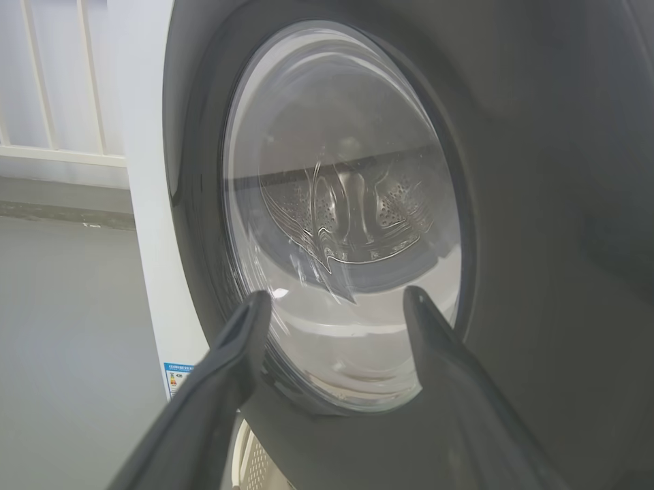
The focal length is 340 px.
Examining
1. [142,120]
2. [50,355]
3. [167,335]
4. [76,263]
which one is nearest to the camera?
[142,120]

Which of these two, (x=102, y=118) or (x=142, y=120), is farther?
(x=102, y=118)

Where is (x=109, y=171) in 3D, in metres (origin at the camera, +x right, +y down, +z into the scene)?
(-0.802, -0.271, 1.265)

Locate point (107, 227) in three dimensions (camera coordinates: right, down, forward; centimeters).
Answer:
(-76.7, -6.1, 121.0)

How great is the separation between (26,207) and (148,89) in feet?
3.787

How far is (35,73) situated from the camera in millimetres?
1018

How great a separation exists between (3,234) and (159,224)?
106.3 centimetres

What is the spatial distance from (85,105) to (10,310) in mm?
655

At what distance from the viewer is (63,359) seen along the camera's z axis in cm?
70.8

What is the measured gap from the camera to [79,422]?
590 mm

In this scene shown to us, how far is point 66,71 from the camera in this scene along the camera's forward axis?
3.359ft

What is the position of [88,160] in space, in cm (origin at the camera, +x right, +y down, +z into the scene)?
(-81.4, -29.0, 116.6)

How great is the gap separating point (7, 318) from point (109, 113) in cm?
67.0

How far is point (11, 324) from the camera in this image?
78.1cm

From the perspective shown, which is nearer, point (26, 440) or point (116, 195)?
point (26, 440)

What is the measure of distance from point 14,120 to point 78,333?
0.814 m

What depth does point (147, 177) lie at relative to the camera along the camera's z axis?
41.3cm

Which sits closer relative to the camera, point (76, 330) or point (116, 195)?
point (76, 330)

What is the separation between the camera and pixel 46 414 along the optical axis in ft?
1.962

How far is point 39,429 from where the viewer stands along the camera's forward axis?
1.878ft

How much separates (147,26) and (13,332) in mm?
783

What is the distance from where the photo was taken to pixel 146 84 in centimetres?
36.4

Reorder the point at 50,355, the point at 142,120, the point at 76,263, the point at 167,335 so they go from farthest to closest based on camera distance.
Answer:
1. the point at 76,263
2. the point at 50,355
3. the point at 167,335
4. the point at 142,120
